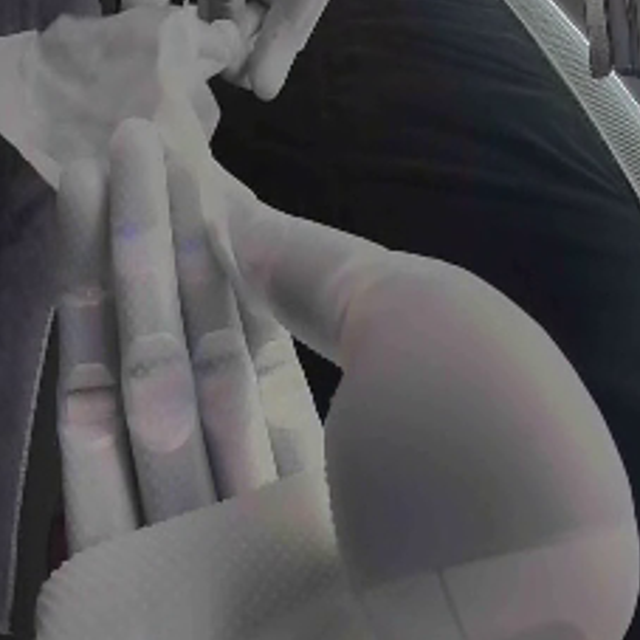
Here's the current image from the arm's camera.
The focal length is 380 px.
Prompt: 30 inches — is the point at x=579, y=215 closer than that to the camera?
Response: no

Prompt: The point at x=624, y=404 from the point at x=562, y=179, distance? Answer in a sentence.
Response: Measured point to point, the point at x=624, y=404 and the point at x=562, y=179 are 28.6 inches apart.

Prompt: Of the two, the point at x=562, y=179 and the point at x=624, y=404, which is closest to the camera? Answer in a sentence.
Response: Of the point at x=624, y=404 and the point at x=562, y=179, the one nearer the lens is the point at x=624, y=404.

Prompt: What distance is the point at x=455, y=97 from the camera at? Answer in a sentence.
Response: By my estimate, the point at x=455, y=97 is 52.4 inches from the camera.

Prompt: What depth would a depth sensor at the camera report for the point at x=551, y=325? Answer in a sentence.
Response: In camera coordinates, the point at x=551, y=325 has a depth of 37.8 inches.

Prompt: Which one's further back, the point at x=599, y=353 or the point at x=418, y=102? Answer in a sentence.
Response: When the point at x=599, y=353 and the point at x=418, y=102 are compared by camera distance, the farther is the point at x=418, y=102.

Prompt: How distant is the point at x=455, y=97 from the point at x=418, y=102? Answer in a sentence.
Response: Measured in 3D, the distance from the point at x=418, y=102 to the point at x=455, y=97 is 7.2 inches.

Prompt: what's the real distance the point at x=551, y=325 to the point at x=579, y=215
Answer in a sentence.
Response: The 3D distance between the point at x=551, y=325 and the point at x=579, y=215 comes to 18.0 inches.

